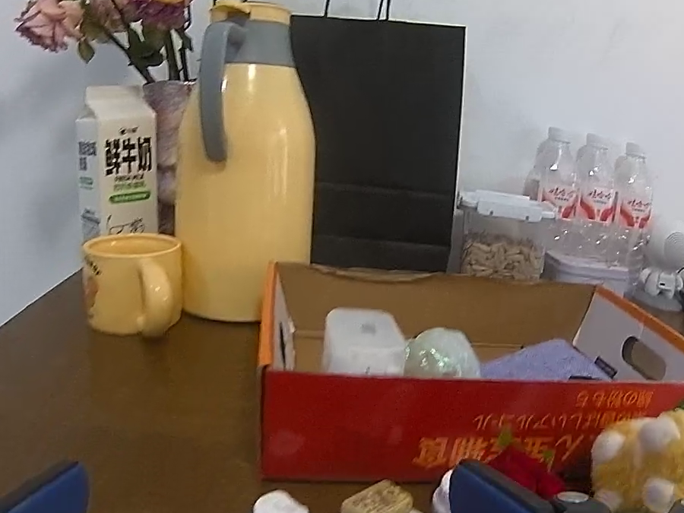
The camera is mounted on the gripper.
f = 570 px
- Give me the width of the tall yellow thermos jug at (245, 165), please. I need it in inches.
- 5.2 inches
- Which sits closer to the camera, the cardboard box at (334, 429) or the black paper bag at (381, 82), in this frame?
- the cardboard box
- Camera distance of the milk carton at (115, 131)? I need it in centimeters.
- 57.9 centimeters
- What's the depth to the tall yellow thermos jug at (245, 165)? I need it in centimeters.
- 50.6 centimeters
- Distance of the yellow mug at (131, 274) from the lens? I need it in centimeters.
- 49.3 centimeters
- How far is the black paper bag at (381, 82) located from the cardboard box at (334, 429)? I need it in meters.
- 0.461 meters
